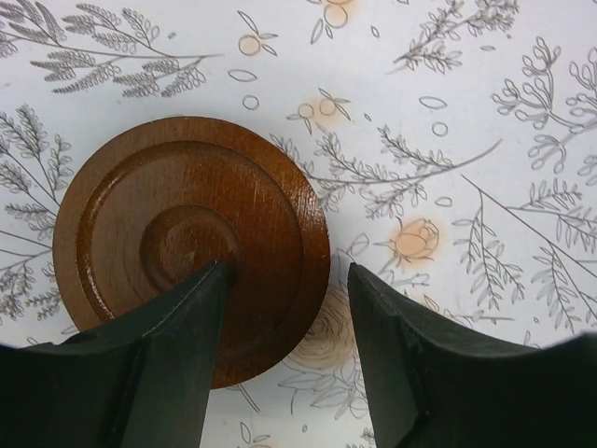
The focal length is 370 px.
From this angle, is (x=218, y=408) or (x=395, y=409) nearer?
(x=395, y=409)

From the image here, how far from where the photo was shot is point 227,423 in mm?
162

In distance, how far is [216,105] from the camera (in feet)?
0.491

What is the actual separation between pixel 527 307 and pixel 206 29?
7.10 inches

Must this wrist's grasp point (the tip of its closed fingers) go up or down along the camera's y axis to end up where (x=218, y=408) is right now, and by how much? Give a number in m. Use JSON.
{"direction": "down", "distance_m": 0.062}

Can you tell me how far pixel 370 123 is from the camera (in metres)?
0.151

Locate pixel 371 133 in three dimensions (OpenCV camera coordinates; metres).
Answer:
(0.033, -0.039, 0.152)

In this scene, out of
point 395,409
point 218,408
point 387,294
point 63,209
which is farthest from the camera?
point 218,408

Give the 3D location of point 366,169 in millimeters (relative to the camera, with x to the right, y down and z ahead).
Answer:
(31, -24, 153)

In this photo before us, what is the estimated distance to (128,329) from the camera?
0.263ft

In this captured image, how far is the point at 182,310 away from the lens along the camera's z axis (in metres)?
0.093

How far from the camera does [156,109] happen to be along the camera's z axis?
150mm

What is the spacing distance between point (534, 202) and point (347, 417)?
0.409ft

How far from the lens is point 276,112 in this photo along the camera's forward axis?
0.493 feet

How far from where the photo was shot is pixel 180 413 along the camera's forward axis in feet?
0.290

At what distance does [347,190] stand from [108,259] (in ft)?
0.329

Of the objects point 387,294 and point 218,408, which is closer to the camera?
point 387,294

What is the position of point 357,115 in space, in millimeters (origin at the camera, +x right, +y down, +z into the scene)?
(27, -46, 151)

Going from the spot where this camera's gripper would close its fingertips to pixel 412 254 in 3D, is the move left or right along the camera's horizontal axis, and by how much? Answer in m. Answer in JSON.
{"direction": "right", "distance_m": 0.053}

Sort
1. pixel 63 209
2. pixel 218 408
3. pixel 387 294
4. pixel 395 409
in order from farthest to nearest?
pixel 218 408 > pixel 63 209 > pixel 387 294 > pixel 395 409

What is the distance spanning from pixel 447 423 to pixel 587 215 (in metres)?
0.143

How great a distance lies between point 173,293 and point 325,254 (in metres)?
0.060

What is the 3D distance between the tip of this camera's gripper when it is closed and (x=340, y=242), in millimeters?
26

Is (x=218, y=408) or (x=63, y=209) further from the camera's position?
(x=218, y=408)

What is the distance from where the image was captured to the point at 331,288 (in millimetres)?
157

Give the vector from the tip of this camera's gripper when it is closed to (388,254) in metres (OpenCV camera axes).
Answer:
(0.043, -0.006, 0.007)
